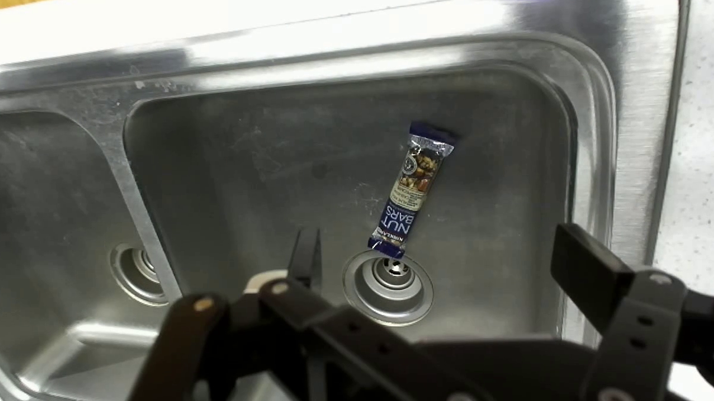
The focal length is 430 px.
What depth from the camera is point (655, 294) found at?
4.17 inches

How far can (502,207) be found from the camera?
1.422ft

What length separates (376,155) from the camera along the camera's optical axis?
451mm

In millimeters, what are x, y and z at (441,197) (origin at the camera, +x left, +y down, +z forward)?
(-88, -3, 452)

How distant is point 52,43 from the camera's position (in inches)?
13.33

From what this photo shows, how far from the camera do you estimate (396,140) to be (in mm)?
435

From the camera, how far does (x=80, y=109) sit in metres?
0.363

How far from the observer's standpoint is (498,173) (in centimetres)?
41.7

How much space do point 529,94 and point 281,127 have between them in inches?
9.73

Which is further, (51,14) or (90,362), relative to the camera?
(90,362)

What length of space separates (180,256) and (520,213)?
0.344 m

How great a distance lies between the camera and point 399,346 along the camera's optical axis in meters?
0.086

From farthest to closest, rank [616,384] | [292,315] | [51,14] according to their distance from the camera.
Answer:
[51,14]
[292,315]
[616,384]

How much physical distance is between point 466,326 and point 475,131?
0.248 meters

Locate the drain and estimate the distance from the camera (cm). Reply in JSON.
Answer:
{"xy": [388, 288], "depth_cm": 55.2}

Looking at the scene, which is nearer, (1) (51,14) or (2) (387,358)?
(2) (387,358)

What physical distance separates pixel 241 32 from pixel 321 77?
0.062 meters

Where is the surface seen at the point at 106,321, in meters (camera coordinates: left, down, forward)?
(0.406, 0.196, 0.700)
